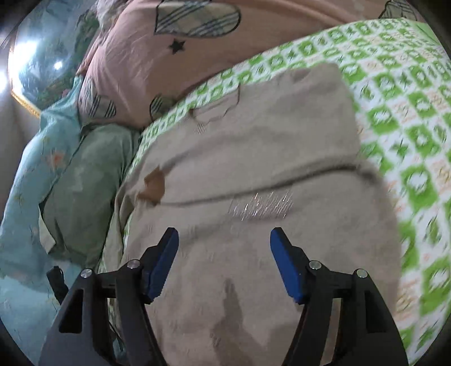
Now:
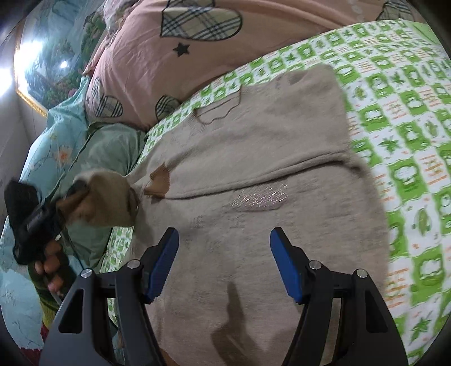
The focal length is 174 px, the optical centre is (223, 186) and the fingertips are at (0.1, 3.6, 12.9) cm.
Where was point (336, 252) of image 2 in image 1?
[347, 265]
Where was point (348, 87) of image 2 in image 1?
[354, 87]
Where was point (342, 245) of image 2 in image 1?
[353, 258]
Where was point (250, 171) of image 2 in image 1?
[252, 177]
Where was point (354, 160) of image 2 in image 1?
[365, 166]
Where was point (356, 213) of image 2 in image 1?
[369, 224]
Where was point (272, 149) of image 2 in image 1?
[274, 153]
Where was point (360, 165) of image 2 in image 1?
[372, 171]
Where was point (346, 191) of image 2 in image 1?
[357, 200]
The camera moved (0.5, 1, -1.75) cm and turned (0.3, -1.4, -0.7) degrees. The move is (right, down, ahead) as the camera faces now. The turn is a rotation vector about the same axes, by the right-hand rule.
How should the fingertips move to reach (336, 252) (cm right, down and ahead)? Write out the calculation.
In image 1: (347, 265)
Lens distortion: too large to triangulate
Depth ≈ 12.0 cm
Right of the camera ≈ 9.9 cm
Down from the camera ≈ 5.9 cm
From the fingertips = (right, down, depth) - fingertips = (9.9, 5.9, 12.0) - (0.1, 3.6, 12.9) = (9.8, 2.3, -0.9) cm
Would the fingertips close on that exact spot? no
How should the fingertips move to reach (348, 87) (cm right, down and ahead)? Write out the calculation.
In image 1: (354, 87)
Lens distortion: too large to triangulate
Depth ≈ 17.6 cm
Right of the camera ≈ 18.5 cm
Down from the camera ≈ -14.6 cm
From the fingertips = (right, down, depth) - fingertips = (18.5, -14.6, 17.6) - (0.1, 3.6, 12.9) = (18.4, -18.2, 4.7) cm
Would the fingertips close on that exact spot? no
